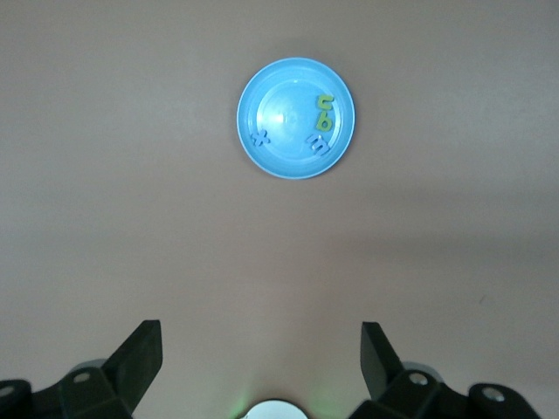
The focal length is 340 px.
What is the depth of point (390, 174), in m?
0.598
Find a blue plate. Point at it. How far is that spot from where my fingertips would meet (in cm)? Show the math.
Where the fingertips would meet: pixel (261, 341), depth ≈ 16.4 cm
Blue plate: pixel (284, 97), depth ≈ 58.3 cm
Ahead = object depth - fingertip depth = 58.3 - 16.4 = 41.9 cm
Right of the fingertips ≈ 1.4 cm
Down from the fingertips ≈ -26.2 cm
Total distance = sqrt(ahead^2 + right^2 + down^2) = sqrt(41.9^2 + 1.4^2 + (-26.2)^2) = 49.4 cm
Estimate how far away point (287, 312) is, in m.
0.670
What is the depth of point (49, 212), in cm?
67.0
